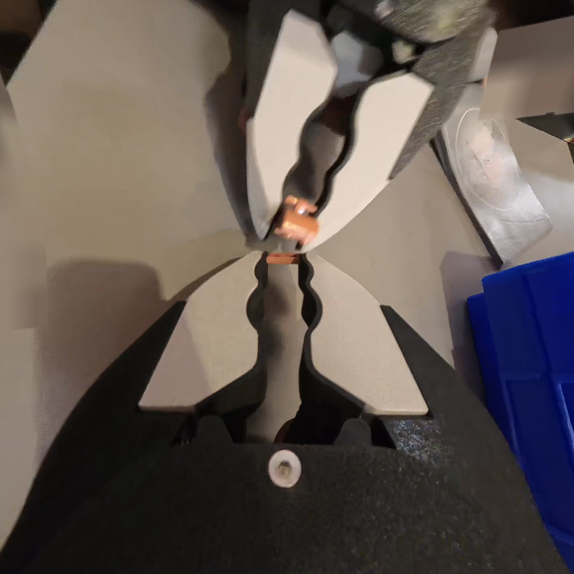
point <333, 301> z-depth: 97 millimeters
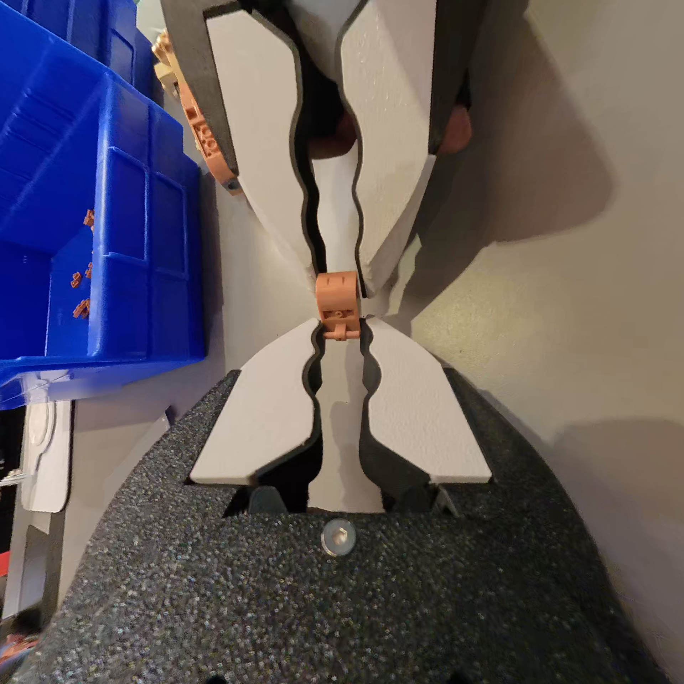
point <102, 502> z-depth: 292 millimeters
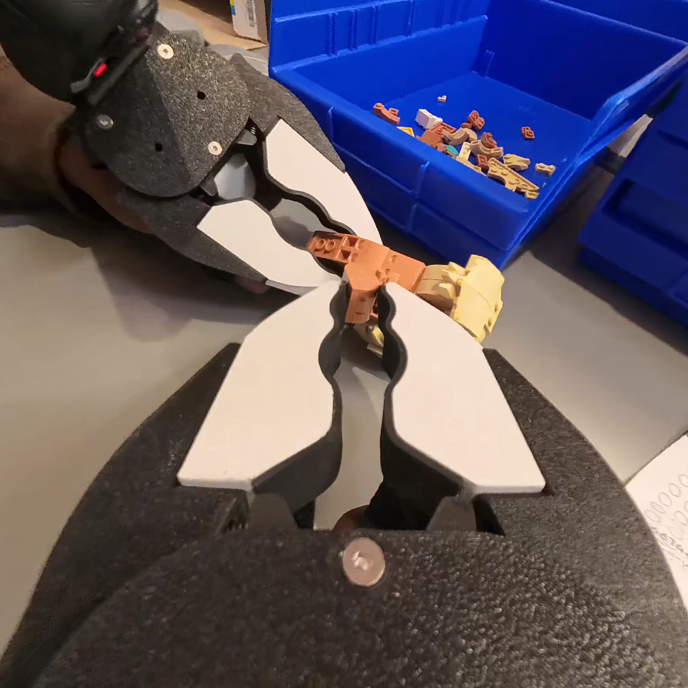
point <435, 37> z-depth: 311 millimeters
